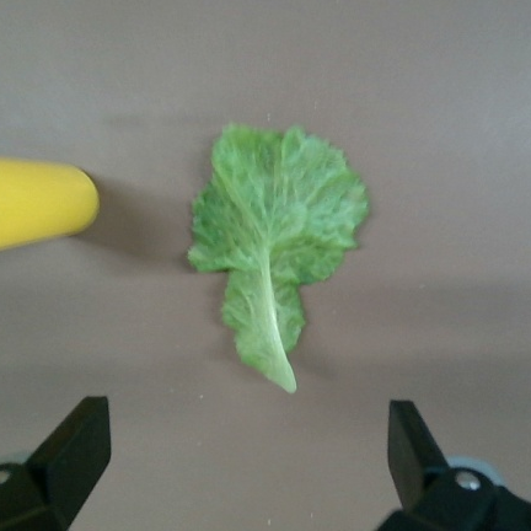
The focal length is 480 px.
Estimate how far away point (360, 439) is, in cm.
35.0
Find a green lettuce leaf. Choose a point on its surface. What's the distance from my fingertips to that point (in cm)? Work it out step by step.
Where the fingertips would meet: pixel (253, 411), depth ≈ 16.4 cm
Green lettuce leaf: pixel (279, 210), depth ≈ 31.4 cm
Ahead = object depth − fingertip depth = 31.4 − 16.4 = 15.0 cm
Right of the fingertips ≈ 0.8 cm
Down from the fingertips ≈ -7.8 cm
Distance = √(ahead² + right² + down²) = √(15.0² + 0.8² + (-7.8)²) = 16.9 cm
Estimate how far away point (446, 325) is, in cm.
34.3
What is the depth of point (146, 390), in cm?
34.3
